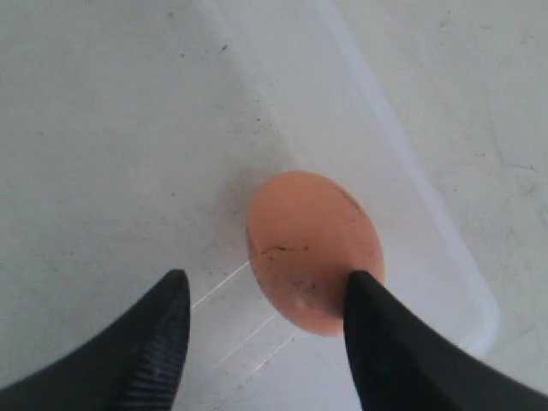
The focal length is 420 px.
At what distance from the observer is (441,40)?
0.616 feet

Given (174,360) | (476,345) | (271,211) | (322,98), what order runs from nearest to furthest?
(174,360)
(271,211)
(322,98)
(476,345)

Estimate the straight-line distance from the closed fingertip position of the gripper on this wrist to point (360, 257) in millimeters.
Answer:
28

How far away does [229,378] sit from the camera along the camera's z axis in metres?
0.164

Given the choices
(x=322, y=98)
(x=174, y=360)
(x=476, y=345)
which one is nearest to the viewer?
(x=174, y=360)

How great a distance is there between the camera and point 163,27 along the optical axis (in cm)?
14.7

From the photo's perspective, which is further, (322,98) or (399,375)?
(322,98)

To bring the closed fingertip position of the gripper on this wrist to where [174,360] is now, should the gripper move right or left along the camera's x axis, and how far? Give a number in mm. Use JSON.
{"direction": "left", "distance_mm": 23}

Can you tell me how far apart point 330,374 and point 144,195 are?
0.108m

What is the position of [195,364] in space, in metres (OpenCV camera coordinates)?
(-0.029, 0.066, 0.159)

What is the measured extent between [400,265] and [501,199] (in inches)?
2.52

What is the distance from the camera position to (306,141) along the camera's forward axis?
17.0cm

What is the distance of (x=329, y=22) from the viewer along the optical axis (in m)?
0.169

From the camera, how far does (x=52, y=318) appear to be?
0.143m

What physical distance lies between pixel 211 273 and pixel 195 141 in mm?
50

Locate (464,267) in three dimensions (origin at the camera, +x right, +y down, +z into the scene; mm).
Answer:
(92, 38, 204)

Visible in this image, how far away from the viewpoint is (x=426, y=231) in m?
0.194

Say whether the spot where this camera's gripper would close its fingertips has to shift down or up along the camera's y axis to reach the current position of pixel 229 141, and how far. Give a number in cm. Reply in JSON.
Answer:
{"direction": "up", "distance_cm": 4.9}

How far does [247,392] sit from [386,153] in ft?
0.371

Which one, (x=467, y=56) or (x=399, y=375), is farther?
(x=467, y=56)

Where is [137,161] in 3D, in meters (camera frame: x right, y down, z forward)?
(-0.047, -0.009, 0.148)

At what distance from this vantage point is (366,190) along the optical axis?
0.181 metres

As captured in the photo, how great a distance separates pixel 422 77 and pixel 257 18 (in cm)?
7.8

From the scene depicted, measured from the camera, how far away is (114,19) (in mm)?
141

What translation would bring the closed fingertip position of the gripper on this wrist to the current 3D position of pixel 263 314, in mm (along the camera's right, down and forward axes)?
(-3, 18, 47)

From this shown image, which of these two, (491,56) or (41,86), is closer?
(41,86)
